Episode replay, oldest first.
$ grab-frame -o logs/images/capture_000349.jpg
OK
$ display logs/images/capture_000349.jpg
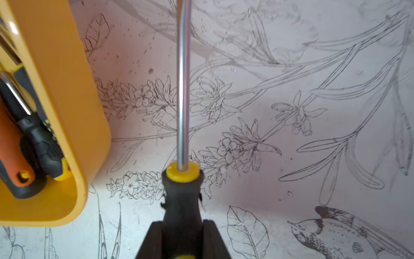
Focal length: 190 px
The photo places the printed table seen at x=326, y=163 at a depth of 183 mm.
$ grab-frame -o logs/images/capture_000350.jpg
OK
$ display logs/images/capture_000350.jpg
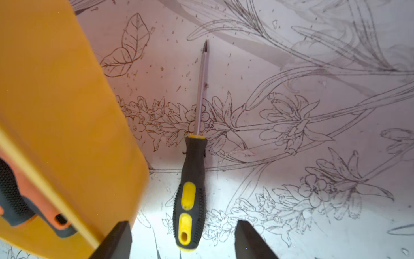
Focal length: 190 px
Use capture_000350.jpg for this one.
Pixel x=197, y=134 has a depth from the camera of 162 mm.
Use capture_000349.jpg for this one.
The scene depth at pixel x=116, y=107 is 192 mm.
